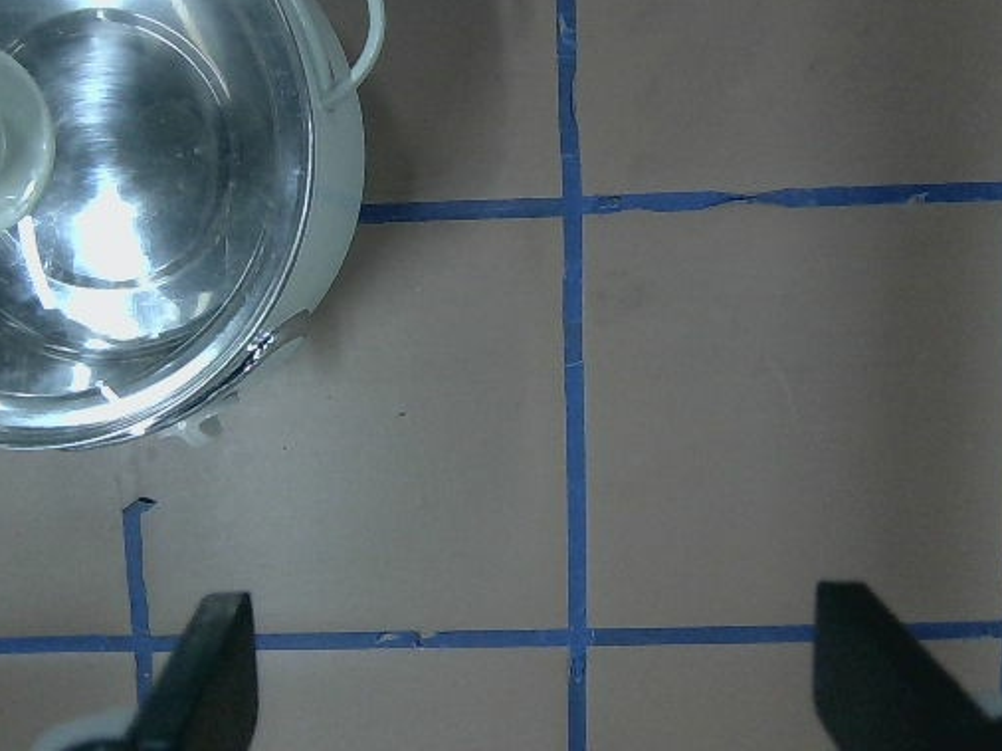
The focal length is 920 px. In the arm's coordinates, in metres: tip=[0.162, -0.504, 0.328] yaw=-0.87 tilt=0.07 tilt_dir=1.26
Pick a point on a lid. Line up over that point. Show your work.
Lid: at (62, 323)
Spot straight below the gripper: (506, 350)
Offset right in the picture ~ -0.202 m
Offset up in the picture ~ 0.025 m
Picture right, in the arm's axes = (cos(yaw), sin(yaw)) = (cos(-0.87), sin(-0.87)) = (0.645, -0.764)
Picture up, in the arm's axes = (-sin(yaw), cos(yaw)) = (0.764, 0.645)
Move = offset right * picture right + offset up * picture up = -0.202 * (0.645, -0.764) + 0.025 * (0.764, 0.645) = (-0.111, 0.170) m
Target = tip + move = (0.162, -0.504) + (-0.111, 0.170) = (0.051, -0.334) m
Distance to move = sqrt((-0.111)**2 + 0.170**2) = 0.203 m
Lined up already (within 0.02 m)? 0.203 >= 0.02, so no
